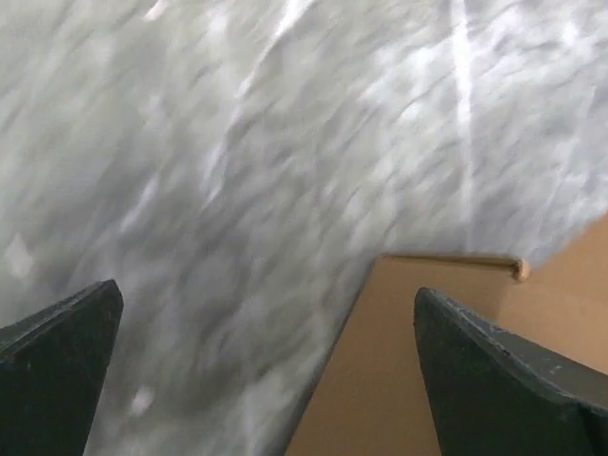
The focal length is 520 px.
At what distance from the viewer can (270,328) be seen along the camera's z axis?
0.591 ft

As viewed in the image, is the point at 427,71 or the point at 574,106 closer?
the point at 427,71

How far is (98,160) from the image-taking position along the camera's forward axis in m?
0.153

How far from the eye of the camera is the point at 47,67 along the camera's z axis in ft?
0.479

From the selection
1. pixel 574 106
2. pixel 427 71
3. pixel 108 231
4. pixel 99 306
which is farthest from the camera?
pixel 574 106

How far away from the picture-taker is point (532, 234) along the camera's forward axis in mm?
240

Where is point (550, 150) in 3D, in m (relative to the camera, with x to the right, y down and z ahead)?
(0.113, -0.036, 0.245)

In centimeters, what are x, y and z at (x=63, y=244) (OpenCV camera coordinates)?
(-7.0, 0.5, 14.9)

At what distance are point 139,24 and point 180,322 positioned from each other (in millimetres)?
93

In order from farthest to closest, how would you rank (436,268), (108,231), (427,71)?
(427,71), (436,268), (108,231)

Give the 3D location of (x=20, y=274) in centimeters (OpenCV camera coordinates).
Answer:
(-8.0, 1.3, 14.4)

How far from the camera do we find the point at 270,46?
0.584 ft

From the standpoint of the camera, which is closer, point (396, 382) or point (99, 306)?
point (99, 306)

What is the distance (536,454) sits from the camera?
0.078 meters

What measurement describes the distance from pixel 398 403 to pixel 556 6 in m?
0.200

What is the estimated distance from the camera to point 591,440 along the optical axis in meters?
0.064

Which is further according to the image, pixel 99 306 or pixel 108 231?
pixel 108 231

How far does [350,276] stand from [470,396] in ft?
0.302

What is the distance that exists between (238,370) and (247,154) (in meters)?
0.073

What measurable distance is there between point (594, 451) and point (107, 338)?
116mm

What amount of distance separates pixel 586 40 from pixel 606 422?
245 mm

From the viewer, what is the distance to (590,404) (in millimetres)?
70

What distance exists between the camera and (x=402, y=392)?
158 mm
